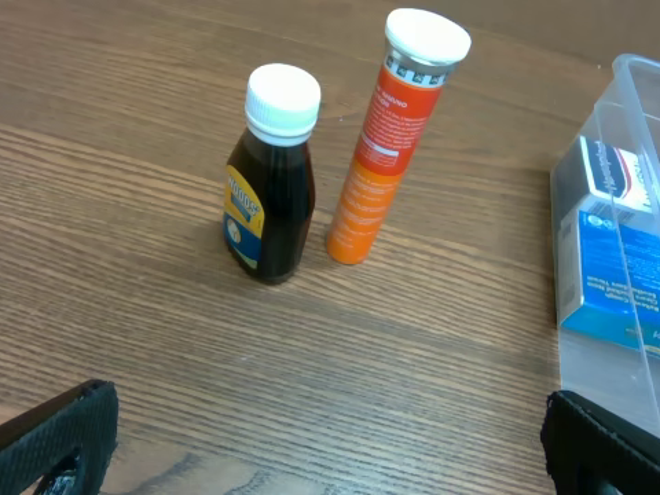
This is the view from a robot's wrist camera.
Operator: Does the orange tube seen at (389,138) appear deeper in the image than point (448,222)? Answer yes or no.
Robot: No
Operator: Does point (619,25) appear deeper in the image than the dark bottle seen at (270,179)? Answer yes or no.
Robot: Yes
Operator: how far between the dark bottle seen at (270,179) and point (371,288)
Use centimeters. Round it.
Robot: 10 cm
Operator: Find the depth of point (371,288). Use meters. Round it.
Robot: 0.26 m
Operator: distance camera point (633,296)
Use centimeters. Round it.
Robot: 25 cm
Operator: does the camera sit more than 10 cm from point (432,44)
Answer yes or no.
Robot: Yes
